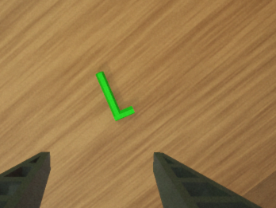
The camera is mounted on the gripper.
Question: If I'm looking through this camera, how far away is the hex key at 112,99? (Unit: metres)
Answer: Depth: 0.244 meters.

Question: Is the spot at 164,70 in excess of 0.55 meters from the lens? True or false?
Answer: False

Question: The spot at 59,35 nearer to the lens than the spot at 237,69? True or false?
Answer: True

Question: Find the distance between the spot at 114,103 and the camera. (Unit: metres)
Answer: Roughly 0.245 meters.

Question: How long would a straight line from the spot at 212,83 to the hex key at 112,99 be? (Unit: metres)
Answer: Around 0.096 meters.

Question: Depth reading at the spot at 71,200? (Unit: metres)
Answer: The camera is 0.269 meters from the spot at 71,200.

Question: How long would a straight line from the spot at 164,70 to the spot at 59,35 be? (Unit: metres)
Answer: Approximately 0.101 meters.

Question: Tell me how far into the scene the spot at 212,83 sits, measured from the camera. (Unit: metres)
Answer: Around 0.265 meters.

